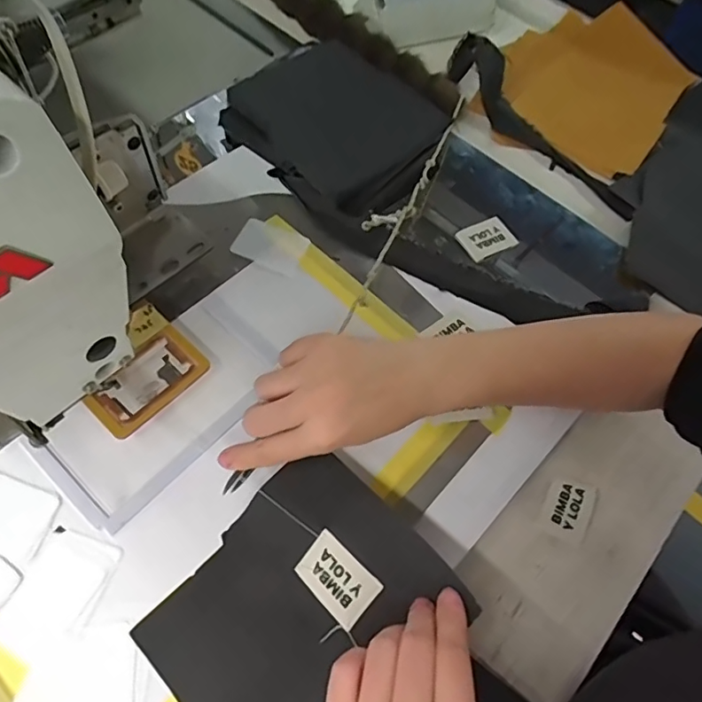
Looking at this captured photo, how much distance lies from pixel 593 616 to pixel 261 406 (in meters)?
0.276

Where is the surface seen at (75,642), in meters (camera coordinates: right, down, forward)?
(-0.164, 0.174, 0.316)

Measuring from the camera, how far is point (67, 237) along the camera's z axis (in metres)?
0.214

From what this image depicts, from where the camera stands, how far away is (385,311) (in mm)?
440

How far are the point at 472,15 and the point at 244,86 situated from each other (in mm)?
307

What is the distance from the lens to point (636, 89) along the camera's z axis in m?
0.615

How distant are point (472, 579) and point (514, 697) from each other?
0.072m

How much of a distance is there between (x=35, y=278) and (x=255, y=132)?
328 millimetres

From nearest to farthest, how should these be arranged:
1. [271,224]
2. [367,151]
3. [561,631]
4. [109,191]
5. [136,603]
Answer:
[109,191] → [136,603] → [561,631] → [271,224] → [367,151]

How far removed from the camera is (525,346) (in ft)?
1.226

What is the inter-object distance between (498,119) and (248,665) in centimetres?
55.5

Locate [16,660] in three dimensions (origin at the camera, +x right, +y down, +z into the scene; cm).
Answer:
(-19.7, 18.2, 31.1)

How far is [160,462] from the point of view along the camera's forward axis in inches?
14.53

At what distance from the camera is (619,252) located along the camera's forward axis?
0.493 m

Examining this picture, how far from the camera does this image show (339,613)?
317 millimetres

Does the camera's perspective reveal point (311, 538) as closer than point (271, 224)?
Yes

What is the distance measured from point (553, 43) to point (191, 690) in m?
0.752

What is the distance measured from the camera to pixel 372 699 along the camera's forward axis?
0.799 ft

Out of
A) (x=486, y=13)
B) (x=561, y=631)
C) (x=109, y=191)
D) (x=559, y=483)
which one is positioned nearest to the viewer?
(x=109, y=191)

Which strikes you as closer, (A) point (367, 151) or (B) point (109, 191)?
(B) point (109, 191)

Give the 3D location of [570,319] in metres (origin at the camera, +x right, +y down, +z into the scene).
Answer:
(0.157, -0.023, 0.380)

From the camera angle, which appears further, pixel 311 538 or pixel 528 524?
pixel 528 524

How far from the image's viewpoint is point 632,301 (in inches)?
18.82
